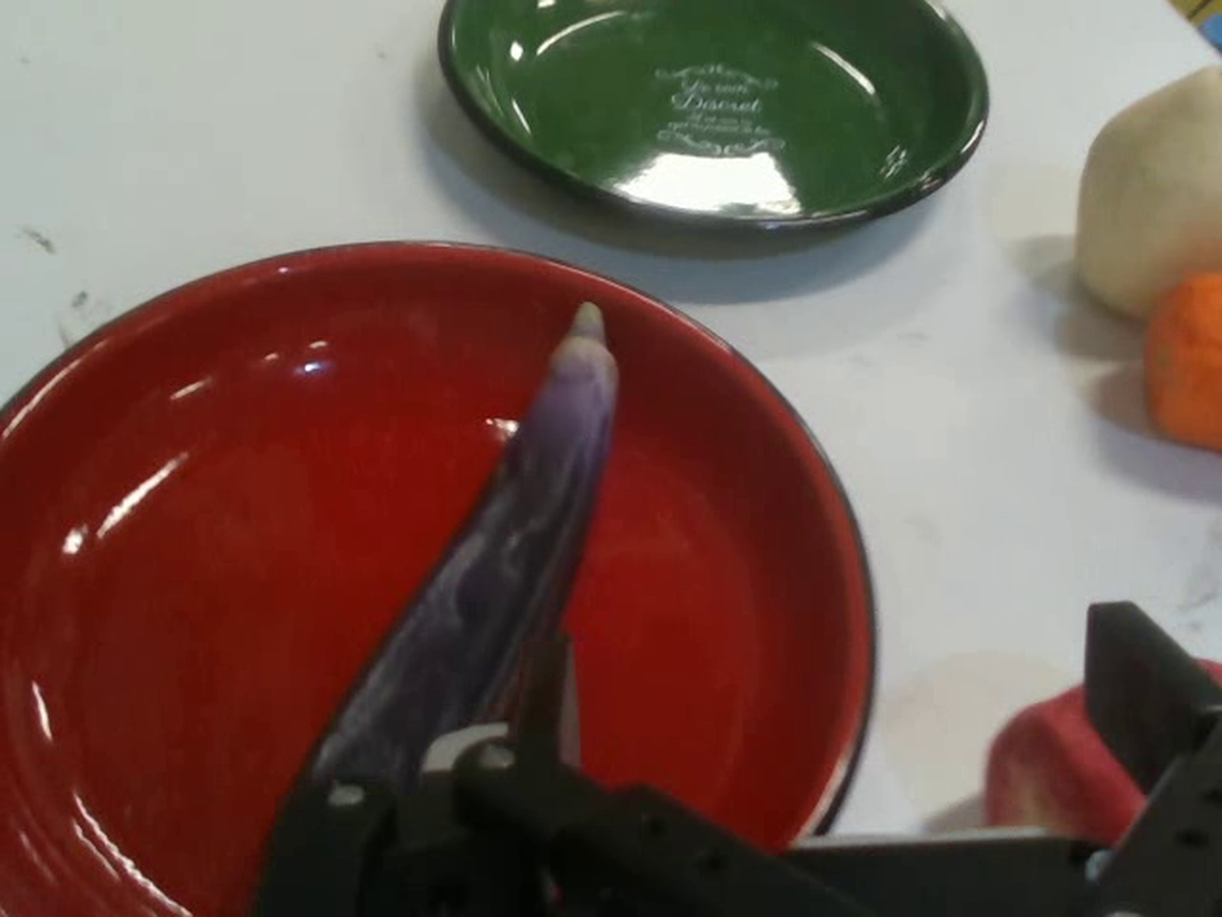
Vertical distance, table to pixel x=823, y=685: 2.5 cm.
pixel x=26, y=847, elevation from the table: 1.6 cm.
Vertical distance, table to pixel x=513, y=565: 3.0 cm.
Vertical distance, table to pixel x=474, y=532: 3.1 cm.
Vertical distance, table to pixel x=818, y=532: 3.0 cm.
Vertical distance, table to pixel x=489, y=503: 3.0 cm.
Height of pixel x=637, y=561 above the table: 0.0 cm.
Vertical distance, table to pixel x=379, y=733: 3.6 cm.
